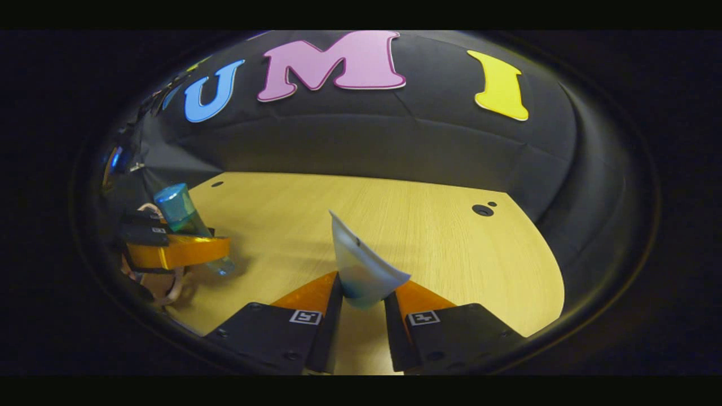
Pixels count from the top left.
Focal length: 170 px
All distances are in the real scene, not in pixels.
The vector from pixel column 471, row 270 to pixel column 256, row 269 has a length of three hundred twelve millimetres.
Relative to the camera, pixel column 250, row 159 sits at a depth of five hundred thirty millimetres.
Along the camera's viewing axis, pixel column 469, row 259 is two hundred twelve millimetres out.
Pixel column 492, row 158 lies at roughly three hundred forty-six millimetres from the camera.
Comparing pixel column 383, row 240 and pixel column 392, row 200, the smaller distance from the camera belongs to pixel column 383, row 240.
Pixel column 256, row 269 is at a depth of one hundred ninety-nine millimetres.
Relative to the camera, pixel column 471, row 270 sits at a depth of one hundred ninety-four millimetres.
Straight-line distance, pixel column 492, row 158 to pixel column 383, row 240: four hundred thirty millimetres.
